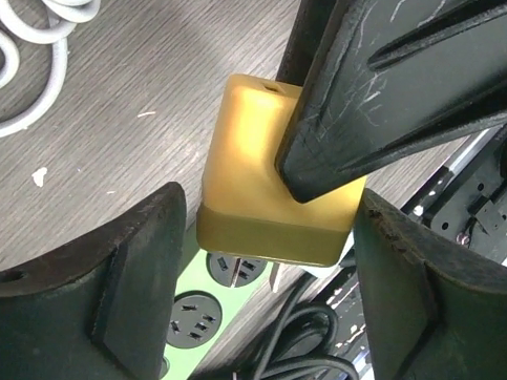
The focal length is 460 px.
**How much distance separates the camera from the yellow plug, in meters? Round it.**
0.12

